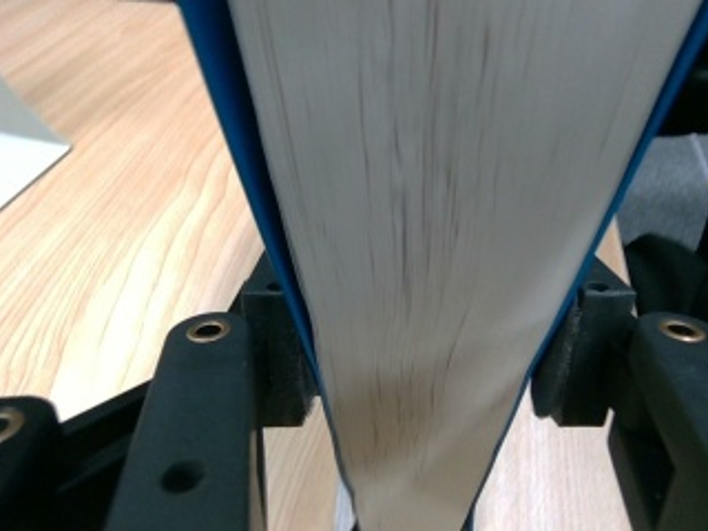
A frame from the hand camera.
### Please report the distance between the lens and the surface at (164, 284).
245 mm

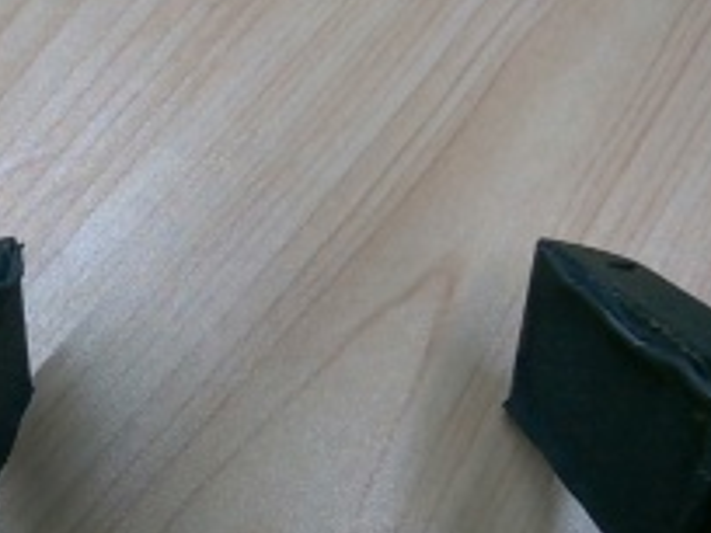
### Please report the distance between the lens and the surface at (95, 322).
103 mm

